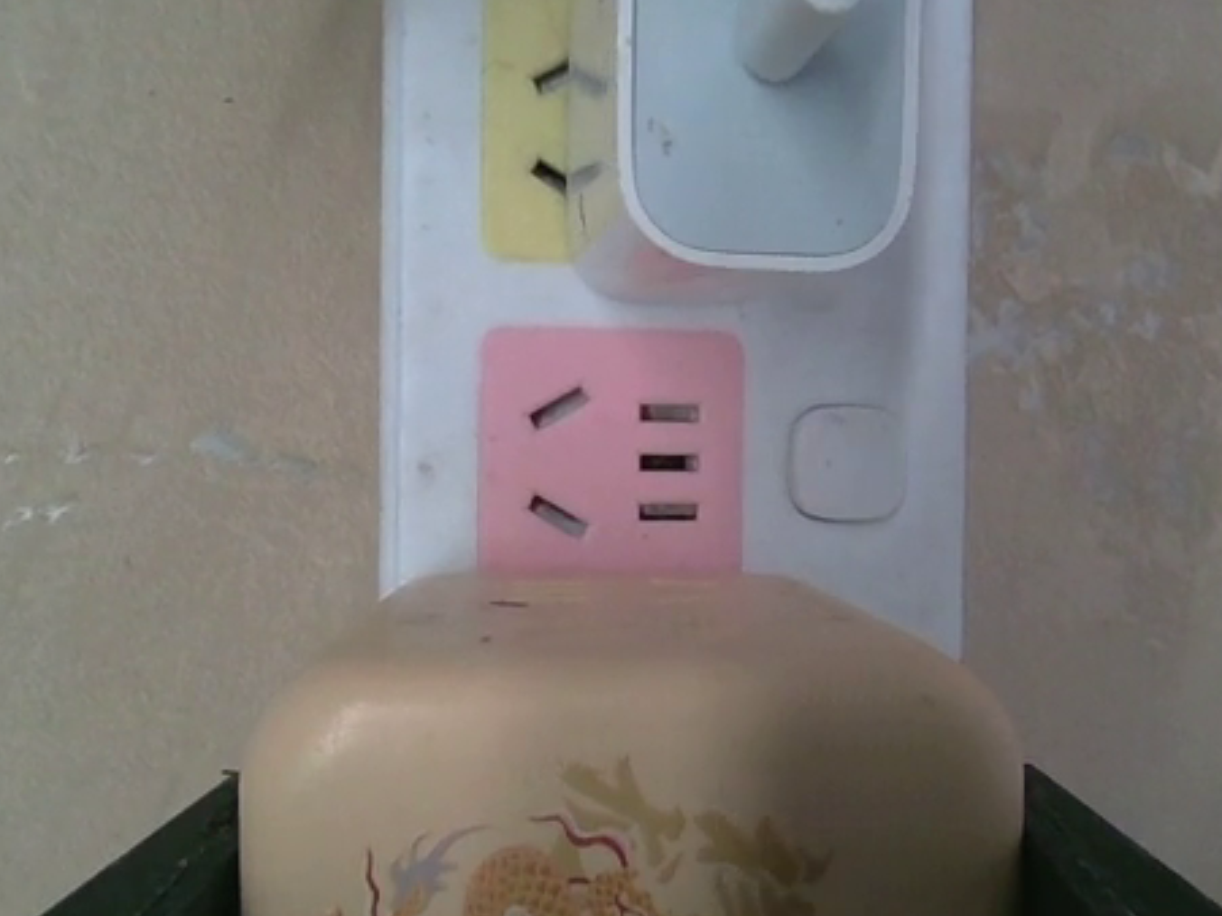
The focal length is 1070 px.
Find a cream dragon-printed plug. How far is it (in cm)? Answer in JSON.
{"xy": [613, 849], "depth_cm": 7.2}
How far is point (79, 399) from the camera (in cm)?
15.6
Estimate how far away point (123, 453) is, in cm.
15.8
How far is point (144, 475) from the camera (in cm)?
15.9
